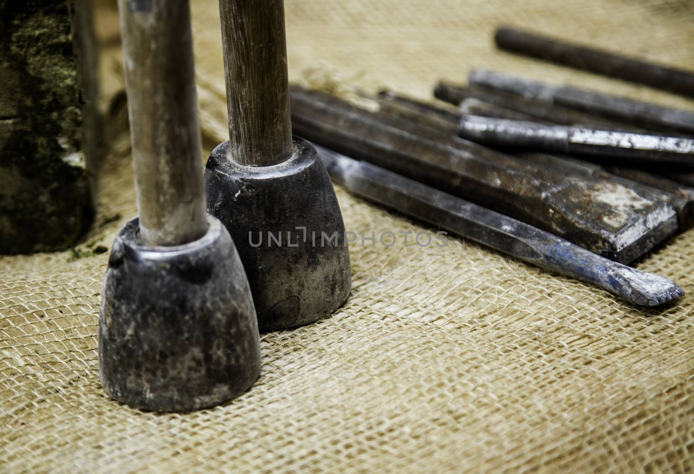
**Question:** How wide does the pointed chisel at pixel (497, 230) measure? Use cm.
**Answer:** 1.5 cm

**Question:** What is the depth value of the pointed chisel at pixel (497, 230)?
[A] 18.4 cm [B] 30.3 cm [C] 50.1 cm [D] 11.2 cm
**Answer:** [C] 50.1 cm

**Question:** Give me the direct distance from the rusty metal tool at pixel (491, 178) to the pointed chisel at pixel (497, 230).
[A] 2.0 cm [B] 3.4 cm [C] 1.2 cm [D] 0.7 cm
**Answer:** [B] 3.4 cm

